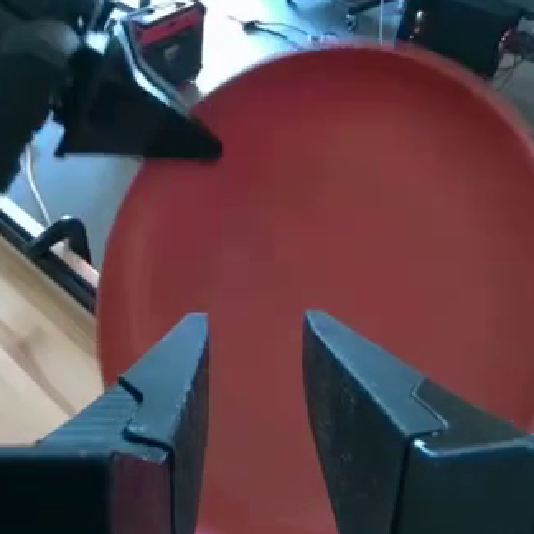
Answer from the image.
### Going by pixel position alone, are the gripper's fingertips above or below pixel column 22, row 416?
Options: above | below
above

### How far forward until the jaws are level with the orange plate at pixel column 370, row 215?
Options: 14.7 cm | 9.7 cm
14.7 cm

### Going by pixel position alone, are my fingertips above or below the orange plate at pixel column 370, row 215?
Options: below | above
below

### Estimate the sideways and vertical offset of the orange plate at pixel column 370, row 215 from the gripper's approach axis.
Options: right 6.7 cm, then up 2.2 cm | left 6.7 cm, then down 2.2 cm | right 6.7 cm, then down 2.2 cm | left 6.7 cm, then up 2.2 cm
right 6.7 cm, then down 2.2 cm

